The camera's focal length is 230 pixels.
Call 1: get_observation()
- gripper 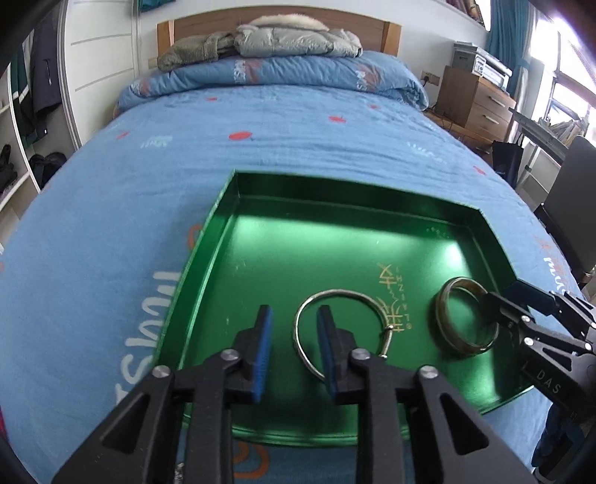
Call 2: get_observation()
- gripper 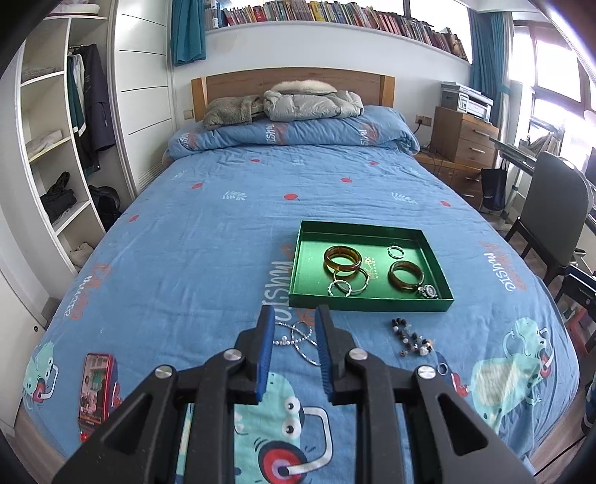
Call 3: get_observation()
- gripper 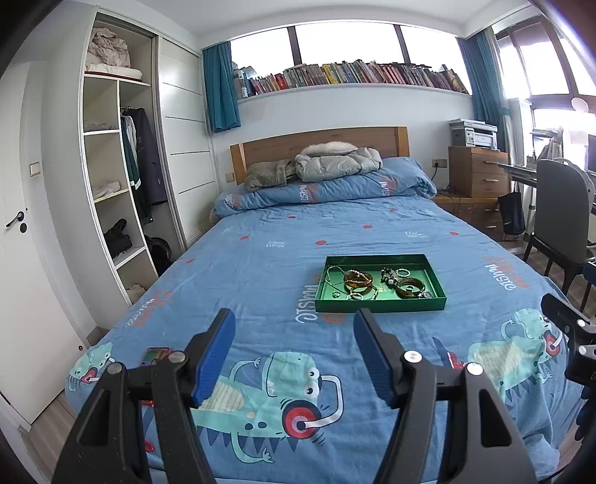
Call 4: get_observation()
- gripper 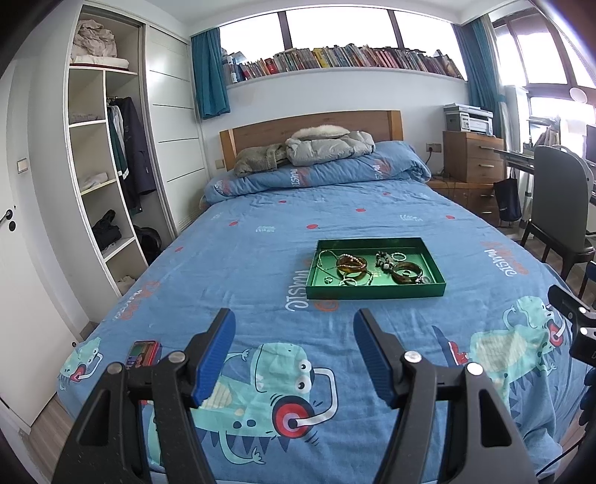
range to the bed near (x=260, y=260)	26 in
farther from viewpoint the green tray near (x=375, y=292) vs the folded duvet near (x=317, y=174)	The folded duvet
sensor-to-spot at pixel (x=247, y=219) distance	39 in
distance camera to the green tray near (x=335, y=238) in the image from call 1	8 in
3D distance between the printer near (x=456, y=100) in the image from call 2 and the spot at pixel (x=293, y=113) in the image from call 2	53 in
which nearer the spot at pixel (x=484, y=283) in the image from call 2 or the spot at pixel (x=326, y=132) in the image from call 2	The spot at pixel (x=484, y=283) in the image from call 2
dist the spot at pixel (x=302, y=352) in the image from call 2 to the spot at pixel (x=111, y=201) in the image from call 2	57 in
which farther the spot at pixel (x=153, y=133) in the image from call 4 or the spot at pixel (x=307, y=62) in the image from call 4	The spot at pixel (x=307, y=62) in the image from call 4
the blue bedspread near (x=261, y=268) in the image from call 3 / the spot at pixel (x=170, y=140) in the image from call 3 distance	50 in
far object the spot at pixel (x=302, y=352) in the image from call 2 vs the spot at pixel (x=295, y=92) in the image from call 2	The spot at pixel (x=295, y=92) in the image from call 2
